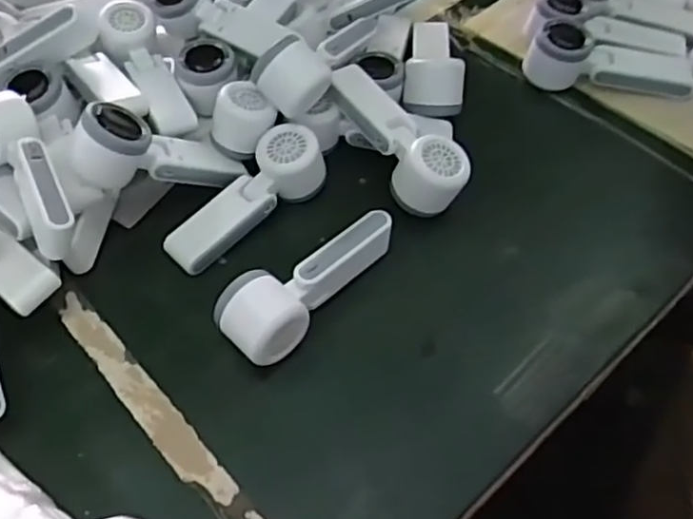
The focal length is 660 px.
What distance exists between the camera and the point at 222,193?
592 millimetres

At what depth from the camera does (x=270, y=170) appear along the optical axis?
0.589 meters

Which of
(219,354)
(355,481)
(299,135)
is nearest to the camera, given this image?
(355,481)

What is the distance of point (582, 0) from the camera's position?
28.05 inches

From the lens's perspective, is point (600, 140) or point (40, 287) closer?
point (40, 287)

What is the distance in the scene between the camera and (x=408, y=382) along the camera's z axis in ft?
1.684

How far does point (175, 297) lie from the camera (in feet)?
1.860

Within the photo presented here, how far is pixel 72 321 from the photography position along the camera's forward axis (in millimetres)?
542

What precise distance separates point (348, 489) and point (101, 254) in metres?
0.300

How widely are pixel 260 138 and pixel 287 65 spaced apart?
0.072 meters

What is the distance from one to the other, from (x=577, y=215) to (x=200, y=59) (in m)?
0.373

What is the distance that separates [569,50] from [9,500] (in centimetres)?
63.1

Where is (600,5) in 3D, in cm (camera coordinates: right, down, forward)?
(28.2, -28.4, 74.7)

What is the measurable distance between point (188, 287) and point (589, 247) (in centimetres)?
34.7

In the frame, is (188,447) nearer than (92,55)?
Yes

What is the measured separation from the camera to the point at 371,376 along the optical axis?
515 mm

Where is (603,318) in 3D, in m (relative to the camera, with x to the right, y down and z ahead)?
(0.206, 0.048, 0.546)

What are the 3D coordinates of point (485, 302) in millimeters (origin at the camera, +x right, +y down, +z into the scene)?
(115, 36, 556)

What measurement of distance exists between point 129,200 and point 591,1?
0.523 meters

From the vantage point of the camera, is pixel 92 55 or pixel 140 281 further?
pixel 92 55

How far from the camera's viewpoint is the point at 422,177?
0.574 metres

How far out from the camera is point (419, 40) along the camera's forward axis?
2.400 ft

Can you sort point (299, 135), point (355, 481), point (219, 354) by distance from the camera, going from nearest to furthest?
point (355, 481)
point (219, 354)
point (299, 135)
